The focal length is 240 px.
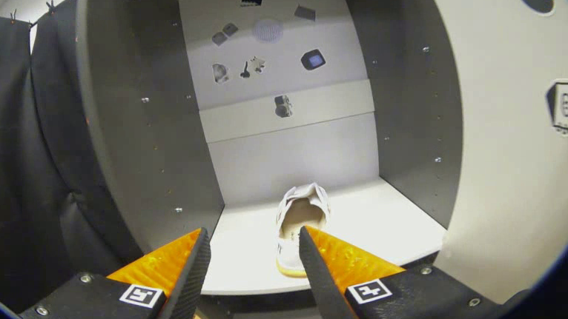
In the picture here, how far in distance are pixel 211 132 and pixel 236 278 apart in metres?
0.28

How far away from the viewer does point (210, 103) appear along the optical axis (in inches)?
15.39

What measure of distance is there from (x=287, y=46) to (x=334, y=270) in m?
0.39

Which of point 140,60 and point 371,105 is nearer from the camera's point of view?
point 140,60

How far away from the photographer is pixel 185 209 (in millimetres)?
284

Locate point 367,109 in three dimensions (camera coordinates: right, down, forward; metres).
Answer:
(0.152, -0.099, 0.412)

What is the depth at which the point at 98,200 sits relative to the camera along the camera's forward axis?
64.5cm

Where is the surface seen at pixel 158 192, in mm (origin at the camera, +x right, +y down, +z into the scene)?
(-129, 43, 227)

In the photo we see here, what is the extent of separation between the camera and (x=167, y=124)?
0.27 m

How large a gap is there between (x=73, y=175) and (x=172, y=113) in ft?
2.25

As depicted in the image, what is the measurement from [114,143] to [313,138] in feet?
1.05

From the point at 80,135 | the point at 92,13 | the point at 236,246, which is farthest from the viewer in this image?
the point at 80,135

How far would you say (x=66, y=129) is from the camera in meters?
0.57

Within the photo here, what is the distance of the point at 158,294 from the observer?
6.7 cm

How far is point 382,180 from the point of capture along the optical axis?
16.86 inches

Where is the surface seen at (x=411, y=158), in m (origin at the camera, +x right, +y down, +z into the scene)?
(0.184, 0.003, 0.317)

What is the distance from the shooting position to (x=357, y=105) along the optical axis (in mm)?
409

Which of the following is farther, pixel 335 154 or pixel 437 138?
pixel 335 154

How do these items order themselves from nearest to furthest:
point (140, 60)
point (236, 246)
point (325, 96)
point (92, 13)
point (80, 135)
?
point (92, 13), point (140, 60), point (236, 246), point (325, 96), point (80, 135)

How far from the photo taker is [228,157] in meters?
0.42

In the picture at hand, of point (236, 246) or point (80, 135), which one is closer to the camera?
point (236, 246)

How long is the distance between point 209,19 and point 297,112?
0.25m

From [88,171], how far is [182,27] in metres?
0.64
